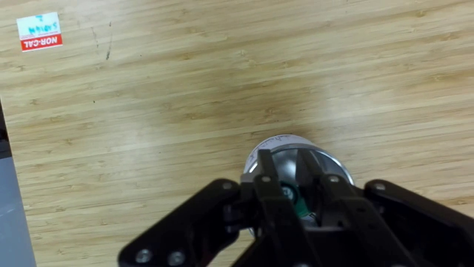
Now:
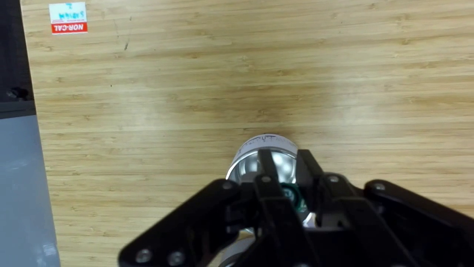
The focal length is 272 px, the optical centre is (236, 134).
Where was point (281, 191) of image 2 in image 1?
on the gripper
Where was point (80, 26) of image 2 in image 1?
[54, 39]
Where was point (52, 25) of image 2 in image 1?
[22, 41]
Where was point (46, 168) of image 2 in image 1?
[25, 207]
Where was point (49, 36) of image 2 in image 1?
[18, 54]
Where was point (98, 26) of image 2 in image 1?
[74, 37]
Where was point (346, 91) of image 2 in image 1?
[362, 76]
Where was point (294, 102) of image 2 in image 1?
[306, 95]
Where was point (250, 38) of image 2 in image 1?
[247, 30]
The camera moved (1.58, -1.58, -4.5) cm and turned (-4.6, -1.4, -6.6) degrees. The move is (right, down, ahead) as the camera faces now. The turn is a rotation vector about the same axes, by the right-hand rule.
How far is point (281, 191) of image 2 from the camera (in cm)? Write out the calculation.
Match in image 1: it moves with the camera, so can't triangulate
Depth ≈ 11.6 cm
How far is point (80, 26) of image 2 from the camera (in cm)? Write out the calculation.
Match in image 1: (54, 39)
Lens distortion: small
Corrected for the turn = (54, 39) rotated by (4.6, 1.4, 6.6) degrees = (71, -5)
Parallax in y = -5 − 26 = -31 px
Pixels from centre = -5 − 134 = -139 px
Depth = (focal length × move down − pixels from centre × move ahead) ÷ parallax = (272 × (-1.58) − (-139) × (-4.5)) ÷ (-31) = (-429.76 − 625.5) ÷ (-31) = -1055.26 ÷ (-31) = 34.0 cm
